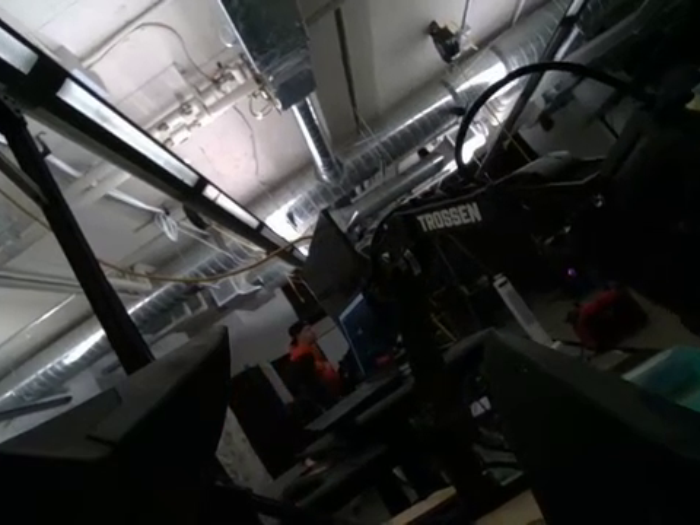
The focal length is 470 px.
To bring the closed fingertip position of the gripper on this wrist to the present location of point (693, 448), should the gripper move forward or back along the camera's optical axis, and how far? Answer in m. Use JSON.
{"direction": "back", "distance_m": 0.050}

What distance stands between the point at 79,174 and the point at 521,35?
12.006ft

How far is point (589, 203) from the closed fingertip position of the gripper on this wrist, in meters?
0.33

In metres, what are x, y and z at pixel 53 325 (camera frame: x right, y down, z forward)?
(-2.714, 0.580, 4.149)

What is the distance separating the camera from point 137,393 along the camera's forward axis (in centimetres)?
7.0

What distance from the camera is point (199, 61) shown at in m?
2.71

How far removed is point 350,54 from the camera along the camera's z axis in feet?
11.38

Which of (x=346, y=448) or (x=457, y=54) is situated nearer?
(x=346, y=448)

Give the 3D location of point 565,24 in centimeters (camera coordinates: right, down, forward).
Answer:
(165.9, -184.7, 376.6)

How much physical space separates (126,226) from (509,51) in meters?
3.50

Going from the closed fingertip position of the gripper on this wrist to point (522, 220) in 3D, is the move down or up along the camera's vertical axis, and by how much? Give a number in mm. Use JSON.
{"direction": "up", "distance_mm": 54}

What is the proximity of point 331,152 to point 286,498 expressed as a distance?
3.36 metres

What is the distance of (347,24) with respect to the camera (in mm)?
3189

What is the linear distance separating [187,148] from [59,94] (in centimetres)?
188.7

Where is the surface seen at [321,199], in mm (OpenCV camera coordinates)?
(-280, -610, 4575)

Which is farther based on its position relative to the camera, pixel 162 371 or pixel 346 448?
pixel 346 448

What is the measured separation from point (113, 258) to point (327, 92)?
220.5 cm

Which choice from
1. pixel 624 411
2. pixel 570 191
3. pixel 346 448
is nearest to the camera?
pixel 624 411

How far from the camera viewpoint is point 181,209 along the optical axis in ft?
12.56

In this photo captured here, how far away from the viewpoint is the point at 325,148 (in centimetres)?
397.9

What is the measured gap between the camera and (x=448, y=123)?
4.64 metres

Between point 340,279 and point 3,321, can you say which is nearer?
point 340,279

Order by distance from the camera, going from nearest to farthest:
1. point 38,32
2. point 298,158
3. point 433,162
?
point 38,32
point 298,158
point 433,162

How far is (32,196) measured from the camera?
2.601 ft

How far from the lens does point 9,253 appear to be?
9.282 feet

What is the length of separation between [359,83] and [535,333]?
2653 millimetres

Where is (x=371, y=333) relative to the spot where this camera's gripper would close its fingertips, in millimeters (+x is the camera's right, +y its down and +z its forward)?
(61, 205, 1406)
